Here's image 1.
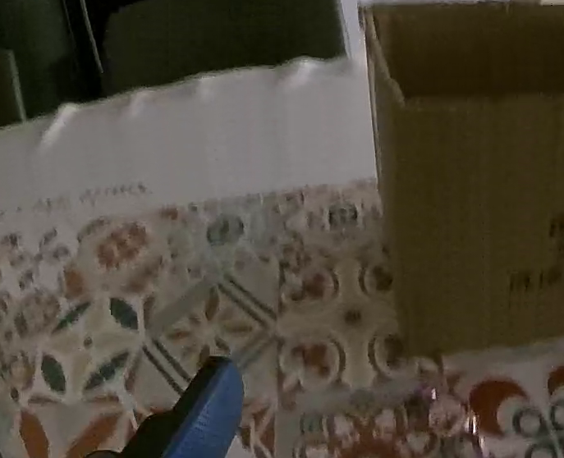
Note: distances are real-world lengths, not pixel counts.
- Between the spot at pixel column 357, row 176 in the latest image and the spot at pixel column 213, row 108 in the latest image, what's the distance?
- 23.6cm
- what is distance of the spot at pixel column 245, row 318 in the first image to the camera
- 31.2cm
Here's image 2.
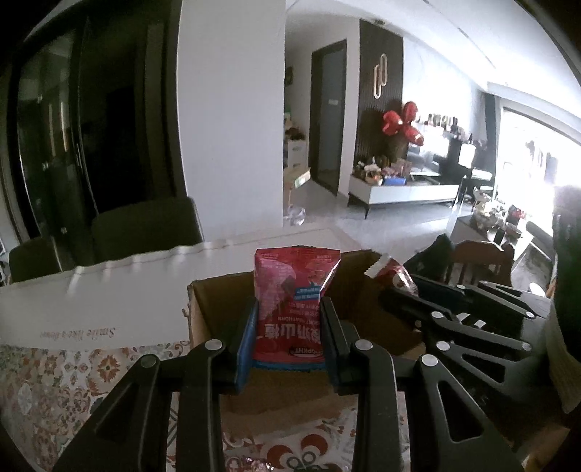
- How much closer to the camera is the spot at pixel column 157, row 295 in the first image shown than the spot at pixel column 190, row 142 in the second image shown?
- 68.0cm
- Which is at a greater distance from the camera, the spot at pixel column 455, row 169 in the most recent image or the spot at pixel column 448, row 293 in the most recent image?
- the spot at pixel column 455, row 169 in the most recent image
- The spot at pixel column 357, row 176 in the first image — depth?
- 40.7cm
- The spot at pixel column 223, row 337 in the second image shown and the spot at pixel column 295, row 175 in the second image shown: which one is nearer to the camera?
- the spot at pixel column 223, row 337 in the second image shown
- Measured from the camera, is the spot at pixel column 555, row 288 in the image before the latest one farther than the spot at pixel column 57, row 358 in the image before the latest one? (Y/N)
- N
